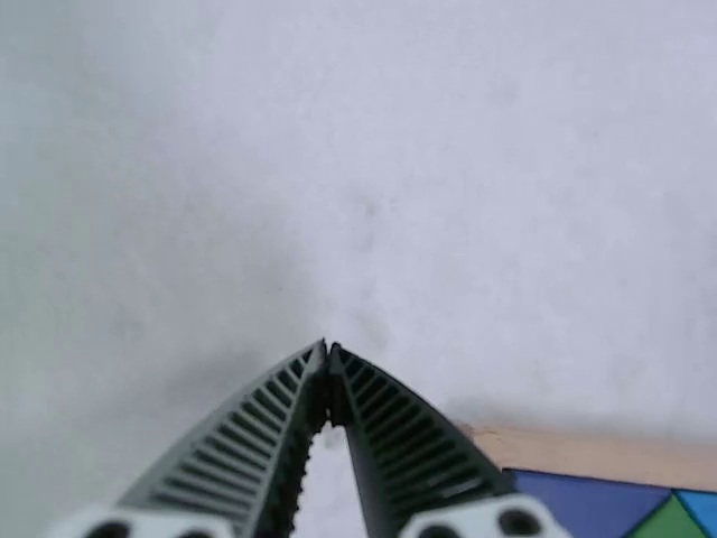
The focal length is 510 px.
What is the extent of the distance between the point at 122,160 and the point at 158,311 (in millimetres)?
39

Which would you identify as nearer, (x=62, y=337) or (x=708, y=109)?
(x=62, y=337)

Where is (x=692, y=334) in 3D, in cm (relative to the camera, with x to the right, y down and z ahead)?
(9.9, 2.1, 14.7)

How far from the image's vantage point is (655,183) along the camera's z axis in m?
0.147

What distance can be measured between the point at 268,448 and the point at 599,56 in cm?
13.7

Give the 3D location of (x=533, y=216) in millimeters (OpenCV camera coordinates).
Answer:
(52, -13, 141)

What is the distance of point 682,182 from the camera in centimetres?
14.8

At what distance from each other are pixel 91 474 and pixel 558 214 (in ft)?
0.461

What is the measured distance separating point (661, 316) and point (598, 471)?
4.7 centimetres

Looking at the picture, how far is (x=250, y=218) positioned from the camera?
13.2 cm

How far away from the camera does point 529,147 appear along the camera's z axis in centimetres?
14.2

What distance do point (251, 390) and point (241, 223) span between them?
0.045 metres

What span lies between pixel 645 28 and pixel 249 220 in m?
0.127

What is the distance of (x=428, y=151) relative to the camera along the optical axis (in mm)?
138

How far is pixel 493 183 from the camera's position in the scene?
5.51 inches

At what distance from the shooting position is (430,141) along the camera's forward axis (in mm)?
138

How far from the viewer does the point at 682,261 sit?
5.78 inches

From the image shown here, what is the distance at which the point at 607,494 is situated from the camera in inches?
5.29

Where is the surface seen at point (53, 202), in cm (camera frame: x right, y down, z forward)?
(-7.3, -1.5, 12.7)
